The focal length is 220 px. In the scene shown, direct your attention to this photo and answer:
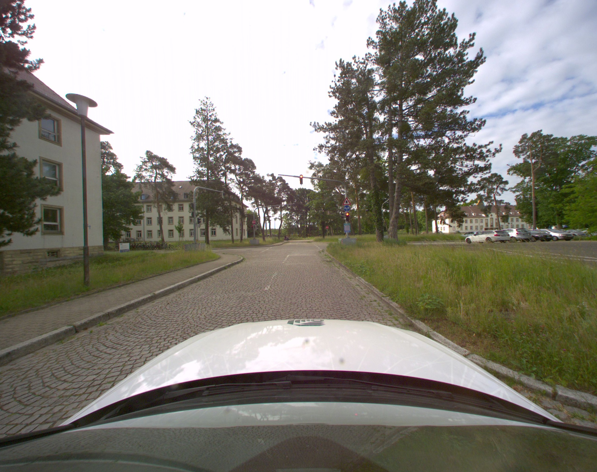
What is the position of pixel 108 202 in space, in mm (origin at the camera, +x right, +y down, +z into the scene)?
(-26268, -4230, 30172)

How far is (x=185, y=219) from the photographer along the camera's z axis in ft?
201

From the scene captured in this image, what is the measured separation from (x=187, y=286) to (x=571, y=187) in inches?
1426

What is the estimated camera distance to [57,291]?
5.66 meters

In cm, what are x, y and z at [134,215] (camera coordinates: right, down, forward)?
(-2749, -312, 3653)

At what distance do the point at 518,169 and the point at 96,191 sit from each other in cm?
9406

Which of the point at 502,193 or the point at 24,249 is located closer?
the point at 24,249

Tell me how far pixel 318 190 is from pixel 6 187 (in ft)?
157

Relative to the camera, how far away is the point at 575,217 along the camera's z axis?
24.4 meters

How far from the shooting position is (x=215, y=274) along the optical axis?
402 inches

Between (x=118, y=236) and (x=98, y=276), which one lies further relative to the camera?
(x=118, y=236)

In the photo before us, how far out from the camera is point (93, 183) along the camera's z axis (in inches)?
810

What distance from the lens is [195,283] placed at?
27.4ft

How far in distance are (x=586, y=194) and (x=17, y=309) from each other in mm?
37751

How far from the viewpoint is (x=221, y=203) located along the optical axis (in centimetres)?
3836

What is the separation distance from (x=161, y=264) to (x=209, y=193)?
27906 millimetres

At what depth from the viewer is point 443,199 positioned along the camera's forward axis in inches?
920

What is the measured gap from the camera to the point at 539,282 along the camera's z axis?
4653 mm

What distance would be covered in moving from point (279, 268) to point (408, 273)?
6.25 metres

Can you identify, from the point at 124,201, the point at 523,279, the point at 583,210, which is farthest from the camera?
the point at 124,201

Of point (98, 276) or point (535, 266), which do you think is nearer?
point (535, 266)

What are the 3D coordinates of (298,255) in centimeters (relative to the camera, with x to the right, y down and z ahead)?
(-34, 157, 1678)

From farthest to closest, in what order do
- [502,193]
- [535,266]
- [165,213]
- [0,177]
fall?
[502,193] > [165,213] > [0,177] > [535,266]
